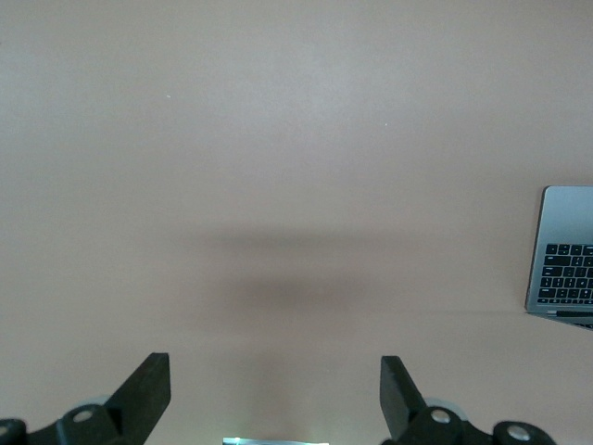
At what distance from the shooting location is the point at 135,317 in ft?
1.99

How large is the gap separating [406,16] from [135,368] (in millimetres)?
710

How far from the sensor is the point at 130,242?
579 mm

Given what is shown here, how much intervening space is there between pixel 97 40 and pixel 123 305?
16.25 inches

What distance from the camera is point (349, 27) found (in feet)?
1.67

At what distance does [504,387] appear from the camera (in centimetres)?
61.9

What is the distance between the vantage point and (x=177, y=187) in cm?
56.0

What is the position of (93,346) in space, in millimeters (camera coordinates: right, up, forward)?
(-358, -208, 618)

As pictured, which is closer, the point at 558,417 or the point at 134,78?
the point at 134,78

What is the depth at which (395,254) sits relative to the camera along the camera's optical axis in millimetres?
575

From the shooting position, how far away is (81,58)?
1.718 ft

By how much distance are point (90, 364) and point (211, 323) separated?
0.769 feet

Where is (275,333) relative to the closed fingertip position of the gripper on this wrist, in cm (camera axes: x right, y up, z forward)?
(-3.0, -11.8, 44.2)

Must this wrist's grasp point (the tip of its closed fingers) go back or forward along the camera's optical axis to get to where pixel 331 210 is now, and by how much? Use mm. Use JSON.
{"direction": "forward", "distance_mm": 398}

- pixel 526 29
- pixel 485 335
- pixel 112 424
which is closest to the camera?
pixel 112 424

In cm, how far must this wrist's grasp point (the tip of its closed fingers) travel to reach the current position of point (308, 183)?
41.2

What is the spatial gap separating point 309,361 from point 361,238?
0.759ft

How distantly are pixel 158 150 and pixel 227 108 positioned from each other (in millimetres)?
125

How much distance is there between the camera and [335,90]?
52.6cm

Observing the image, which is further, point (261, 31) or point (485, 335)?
point (485, 335)

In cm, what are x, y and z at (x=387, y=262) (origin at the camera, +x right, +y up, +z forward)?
(14.2, -5.8, 57.8)

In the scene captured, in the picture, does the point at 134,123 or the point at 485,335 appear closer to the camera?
the point at 134,123

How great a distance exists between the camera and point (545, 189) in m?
0.55

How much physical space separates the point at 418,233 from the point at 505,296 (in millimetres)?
184

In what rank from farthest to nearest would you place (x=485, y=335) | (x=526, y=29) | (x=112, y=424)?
(x=485, y=335)
(x=526, y=29)
(x=112, y=424)

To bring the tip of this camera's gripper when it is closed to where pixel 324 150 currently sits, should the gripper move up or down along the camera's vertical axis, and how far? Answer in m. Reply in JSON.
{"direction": "up", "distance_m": 0.177}

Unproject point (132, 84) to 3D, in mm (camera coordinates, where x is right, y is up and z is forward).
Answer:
(-248, 211, 530)
